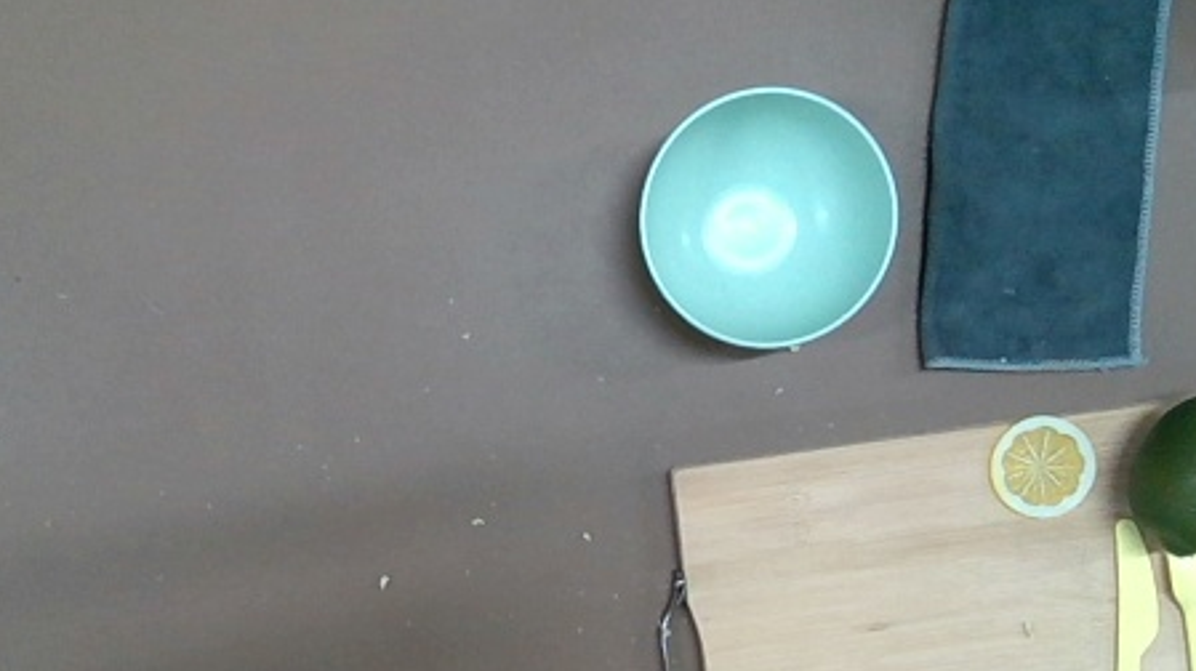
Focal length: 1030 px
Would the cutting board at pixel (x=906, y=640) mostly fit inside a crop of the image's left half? no
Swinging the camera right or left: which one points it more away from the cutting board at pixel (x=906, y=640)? left
